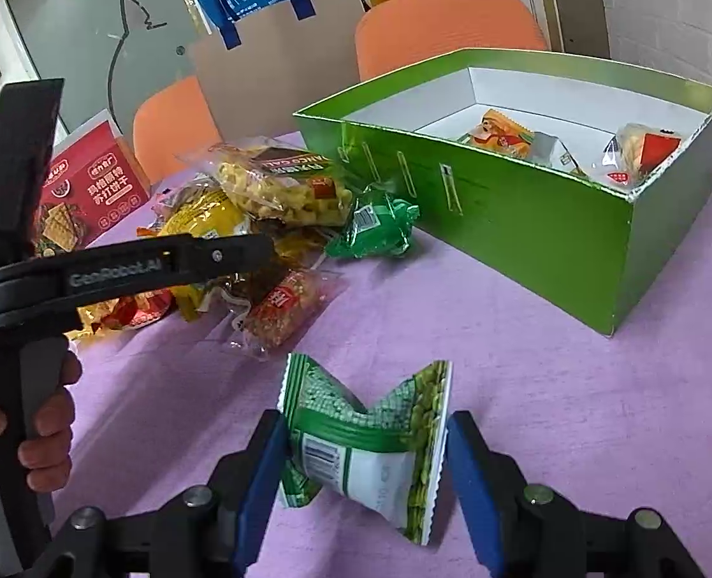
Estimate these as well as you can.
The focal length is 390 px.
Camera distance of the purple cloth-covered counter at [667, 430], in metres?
~0.102 m
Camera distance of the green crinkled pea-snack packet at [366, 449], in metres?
~0.108 m
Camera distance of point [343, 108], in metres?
~0.320 m
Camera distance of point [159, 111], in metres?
~0.899 m
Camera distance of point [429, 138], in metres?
~0.170 m
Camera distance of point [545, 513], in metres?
~0.065 m
